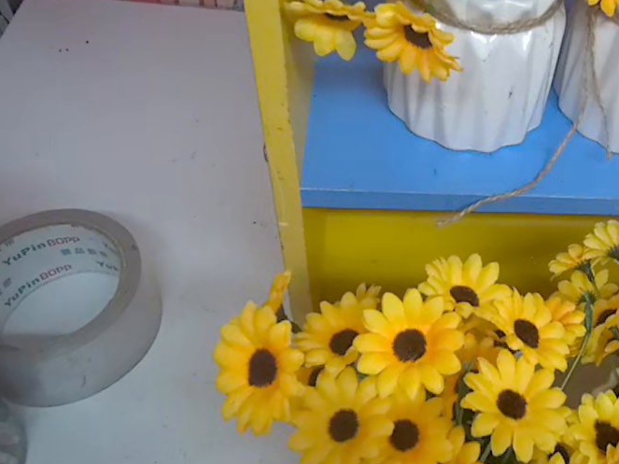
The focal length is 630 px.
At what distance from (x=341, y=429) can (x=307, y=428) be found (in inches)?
0.46

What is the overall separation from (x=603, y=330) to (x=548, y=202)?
0.221ft

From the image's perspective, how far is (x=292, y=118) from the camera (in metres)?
0.286

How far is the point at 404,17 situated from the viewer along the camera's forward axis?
0.210 metres

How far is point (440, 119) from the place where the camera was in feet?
0.996

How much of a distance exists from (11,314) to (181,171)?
13.7 centimetres

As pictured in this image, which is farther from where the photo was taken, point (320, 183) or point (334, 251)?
point (334, 251)

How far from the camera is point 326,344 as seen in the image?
0.800ft

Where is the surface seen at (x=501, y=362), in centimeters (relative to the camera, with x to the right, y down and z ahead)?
(6.9, 4.5, 21.9)

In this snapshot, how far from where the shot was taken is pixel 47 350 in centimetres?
38.4

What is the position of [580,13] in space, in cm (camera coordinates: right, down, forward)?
(13.2, -10.3, 28.8)

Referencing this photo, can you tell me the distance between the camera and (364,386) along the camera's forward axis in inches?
9.28

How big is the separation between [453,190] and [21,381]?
249 millimetres

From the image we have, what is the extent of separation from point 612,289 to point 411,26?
0.636 ft

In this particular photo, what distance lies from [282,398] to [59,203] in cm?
34.3

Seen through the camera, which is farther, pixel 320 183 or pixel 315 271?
pixel 315 271

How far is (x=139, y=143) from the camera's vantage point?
0.539 meters

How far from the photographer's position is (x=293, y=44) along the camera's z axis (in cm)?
27.0

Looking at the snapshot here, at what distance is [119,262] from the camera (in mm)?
437

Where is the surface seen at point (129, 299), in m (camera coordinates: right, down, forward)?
(-0.093, 0.035, 0.399)
